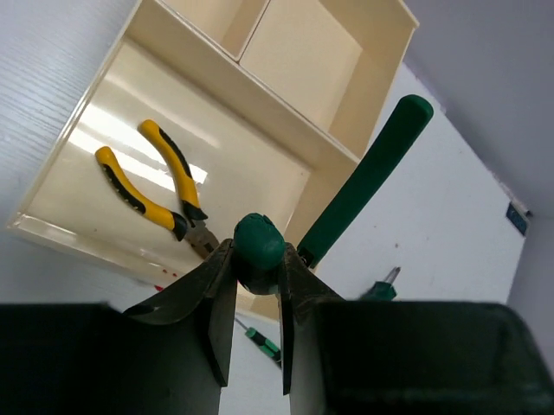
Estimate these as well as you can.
<question>Give me the direct distance from the cream tray at column 286, row 117 to the green-handled pliers at column 363, row 181. Measure in inches.</question>
<answer>4.9 inches</answer>
<question>Which object lies further away from the lens, the cream tray at column 286, row 117 or the green-handled pliers at column 363, row 181?</question>
<answer>the cream tray</answer>
<question>Report the depth value at point column 428, row 341. Measure in inches.</question>
<answer>1.2 inches</answer>
<question>I want the one farther from the camera, point column 493, row 234 or point column 320, row 125.</question>
<answer>point column 493, row 234</answer>
<question>Need depth of point column 275, row 140 from the camera. Measure in inches.</question>
<answer>13.7 inches</answer>
<question>the camera and point column 437, row 230 more than 30 inches apart? Reply YES or NO.</question>
<answer>NO</answer>
<question>camera to point column 230, row 309 distance pls
Measure in inches.</question>
<answer>4.7 inches</answer>
<question>Where along the depth axis is point column 297, row 78, counting from the camera (inches)?</question>
<answer>14.2 inches</answer>
